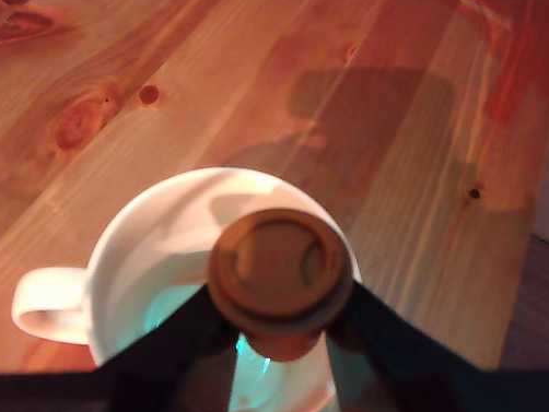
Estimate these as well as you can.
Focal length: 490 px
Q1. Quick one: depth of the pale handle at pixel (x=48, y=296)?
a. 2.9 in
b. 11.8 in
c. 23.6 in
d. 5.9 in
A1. d.

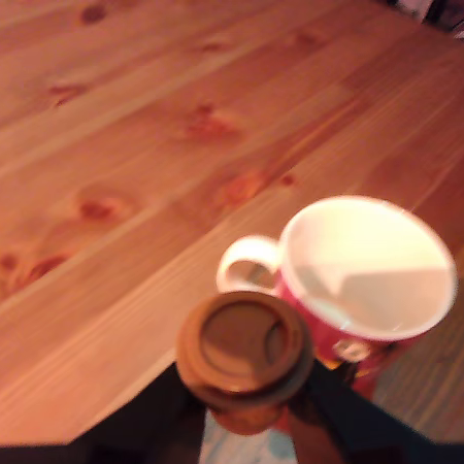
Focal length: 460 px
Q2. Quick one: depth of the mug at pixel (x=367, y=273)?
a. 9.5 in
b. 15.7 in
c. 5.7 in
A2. a.

